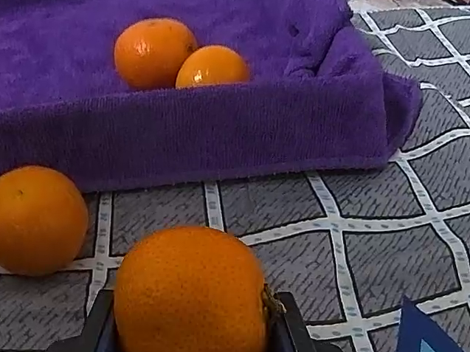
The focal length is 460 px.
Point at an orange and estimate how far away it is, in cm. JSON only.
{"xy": [188, 297], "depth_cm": 9.5}
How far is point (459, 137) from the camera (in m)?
0.177
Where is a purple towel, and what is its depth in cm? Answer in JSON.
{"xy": [12, 53], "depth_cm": 26.9}
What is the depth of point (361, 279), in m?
0.142
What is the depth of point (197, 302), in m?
0.094
